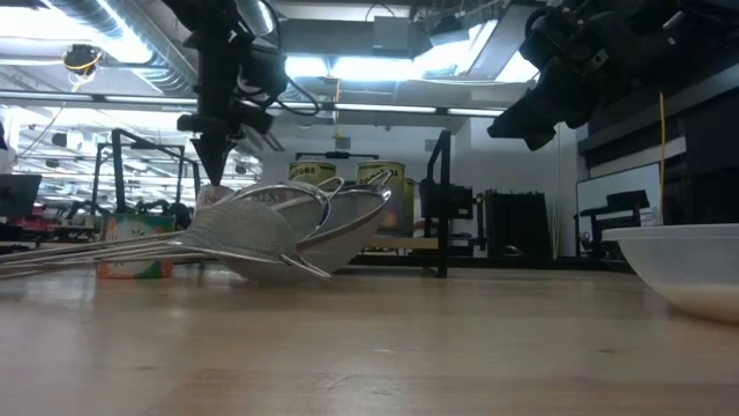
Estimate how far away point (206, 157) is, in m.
0.571
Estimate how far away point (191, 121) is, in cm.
49.0
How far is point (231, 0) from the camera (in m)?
0.550
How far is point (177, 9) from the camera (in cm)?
54.3
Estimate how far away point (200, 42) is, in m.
0.534
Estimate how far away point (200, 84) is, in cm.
55.3
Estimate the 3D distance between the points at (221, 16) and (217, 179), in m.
0.235
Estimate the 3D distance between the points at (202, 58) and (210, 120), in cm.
12.0
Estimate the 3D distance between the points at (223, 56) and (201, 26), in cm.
5.9
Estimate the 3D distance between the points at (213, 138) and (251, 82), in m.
0.113
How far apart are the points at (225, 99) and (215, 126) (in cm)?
8.3
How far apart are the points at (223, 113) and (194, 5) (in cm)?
14.8
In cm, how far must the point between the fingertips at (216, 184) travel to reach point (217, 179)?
1.1
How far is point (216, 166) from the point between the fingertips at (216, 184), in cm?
3.0
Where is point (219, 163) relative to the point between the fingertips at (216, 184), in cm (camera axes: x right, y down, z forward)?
1.2, -3.1, -1.7
